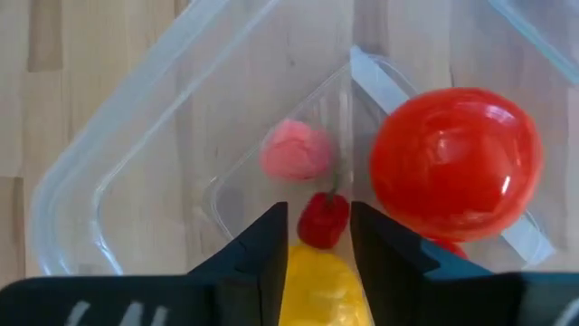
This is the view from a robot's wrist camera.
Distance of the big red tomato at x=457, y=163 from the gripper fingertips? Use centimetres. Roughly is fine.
5 cm.
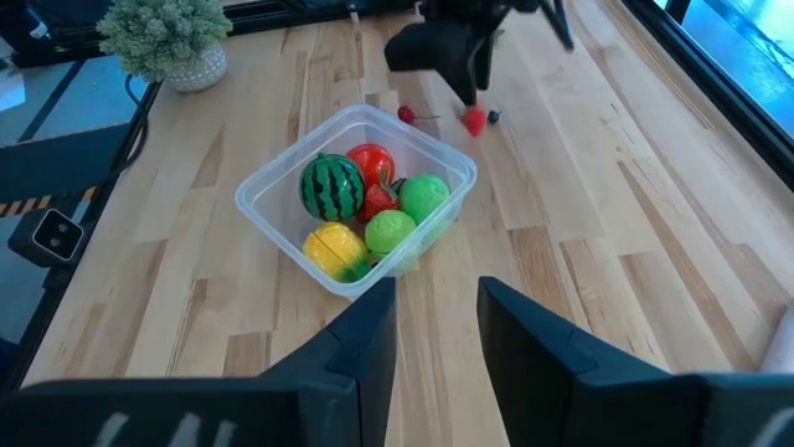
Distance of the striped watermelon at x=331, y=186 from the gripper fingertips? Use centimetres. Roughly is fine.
28 cm.
